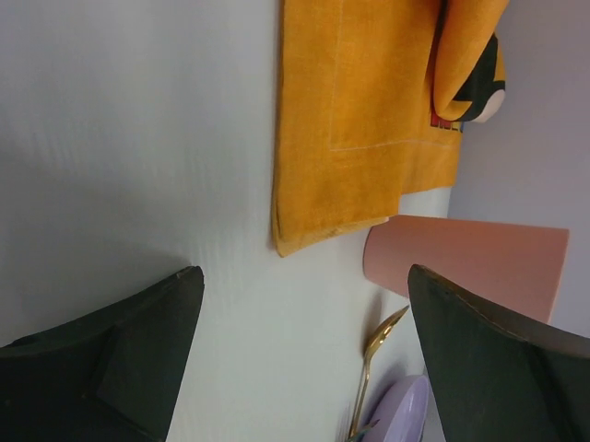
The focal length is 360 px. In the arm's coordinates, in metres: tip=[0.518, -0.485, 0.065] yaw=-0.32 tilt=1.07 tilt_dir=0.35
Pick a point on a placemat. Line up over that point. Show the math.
Placemat: at (369, 120)
Going straight down, the gripper lands at: (244, 251)
Error right in the picture ≈ 0.101 m
Error up in the picture ≈ 0.058 m
Picture right, in the arm's axes = (cos(yaw), sin(yaw)) = (cos(-0.32), sin(-0.32)) = (0.949, -0.315)
Picture up, in the arm's axes = (-sin(yaw), cos(yaw)) = (0.315, 0.949)
Move = error right × picture right + error up × picture up = 0.101 × (0.949, -0.315) + 0.058 × (0.315, 0.949) = (0.114, 0.023) m
Target = tip + move = (0.518, -0.485) + (0.114, 0.023) = (0.632, -0.462) m
Length of the move = √(0.114² + 0.023²) = 0.116 m
Already lined up (within 0.02 m)? 0.116 ≥ 0.02, so no
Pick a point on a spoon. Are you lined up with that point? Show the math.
Spoon: at (375, 344)
Going straight down, the gripper lands at: (244, 251)
Error right in the picture ≈ 0.155 m
Error up in the picture ≈ -0.140 m
Picture right, in the arm's axes = (cos(yaw), sin(yaw)) = (cos(-0.32), sin(-0.32)) = (0.949, -0.315)
Picture up, in the arm's axes = (-sin(yaw), cos(yaw)) = (0.315, 0.949)
Move = error right × picture right + error up × picture up = 0.155 × (0.949, -0.315) + (-0.140) × (0.315, 0.949) = (0.103, -0.182) m
Target = tip + move = (0.518, -0.485) + (0.103, -0.182) = (0.621, -0.667) m
Length of the move = √(0.103² + (-0.182)²) = 0.209 m
Lined up (within 0.02 m)? 0.209 ≥ 0.02, so no
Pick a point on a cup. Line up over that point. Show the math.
Cup: at (470, 262)
Going straight down, the gripper lands at: (244, 251)
Error right in the picture ≈ 0.114 m
Error up in the picture ≈ -0.027 m
Picture right, in the arm's axes = (cos(yaw), sin(yaw)) = (cos(-0.32), sin(-0.32)) = (0.949, -0.315)
Picture up, in the arm's axes = (-sin(yaw), cos(yaw)) = (0.315, 0.949)
Move = error right × picture right + error up × picture up = 0.114 × (0.949, -0.315) + (-0.027) × (0.315, 0.949) = (0.100, -0.062) m
Target = tip + move = (0.518, -0.485) + (0.100, -0.062) = (0.618, -0.547) m
Length of the move = √(0.100² + (-0.062)²) = 0.118 m
Already lined up (within 0.02 m)? 0.118 ≥ 0.02, so no
